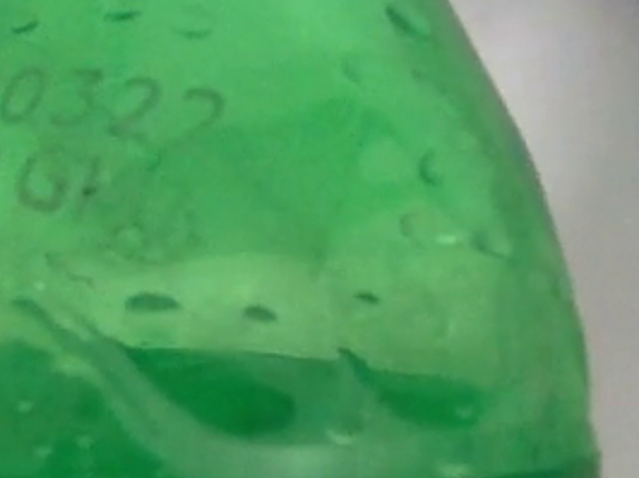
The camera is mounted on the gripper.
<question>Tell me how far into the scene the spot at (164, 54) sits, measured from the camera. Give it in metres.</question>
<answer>0.061 m.</answer>
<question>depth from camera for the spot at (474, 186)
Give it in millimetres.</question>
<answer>66 mm.</answer>
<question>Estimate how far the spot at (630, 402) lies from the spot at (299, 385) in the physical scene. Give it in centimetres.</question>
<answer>14.9 cm.</answer>
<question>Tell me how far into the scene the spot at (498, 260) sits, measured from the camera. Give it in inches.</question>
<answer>2.5 in.</answer>
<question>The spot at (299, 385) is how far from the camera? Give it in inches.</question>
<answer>2.1 in.</answer>
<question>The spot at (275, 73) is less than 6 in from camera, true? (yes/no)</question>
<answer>Yes.</answer>
